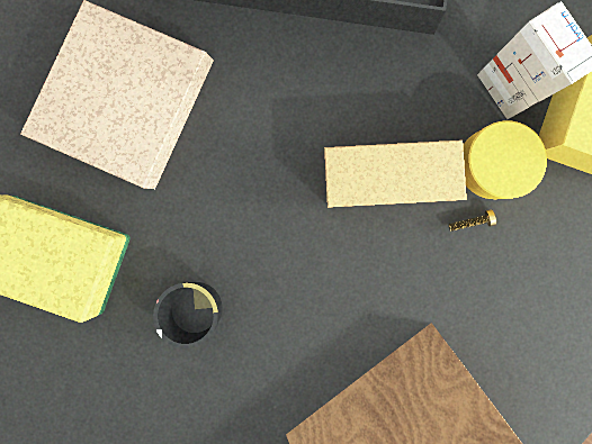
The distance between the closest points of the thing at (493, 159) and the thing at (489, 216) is 0.7 centimeters.
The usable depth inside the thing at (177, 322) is 2.0 centimeters.
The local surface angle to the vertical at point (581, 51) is 90 degrees.
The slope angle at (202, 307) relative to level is 0 degrees.
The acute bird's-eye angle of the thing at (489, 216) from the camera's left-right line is 13 degrees.
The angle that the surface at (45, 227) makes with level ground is 0 degrees.
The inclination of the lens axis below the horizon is 84 degrees.
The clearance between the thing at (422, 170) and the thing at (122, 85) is 10.1 centimeters.
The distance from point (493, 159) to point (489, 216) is 4.5 centimeters.
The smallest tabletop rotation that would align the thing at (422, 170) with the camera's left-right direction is 3 degrees.
